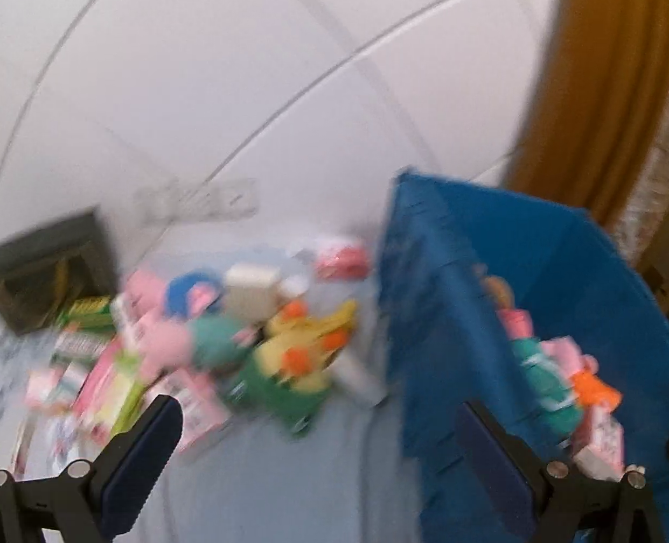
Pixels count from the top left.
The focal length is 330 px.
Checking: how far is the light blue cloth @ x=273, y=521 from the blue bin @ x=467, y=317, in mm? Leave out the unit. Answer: 358
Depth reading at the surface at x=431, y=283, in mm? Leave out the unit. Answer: 341
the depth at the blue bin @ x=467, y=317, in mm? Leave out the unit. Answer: 275
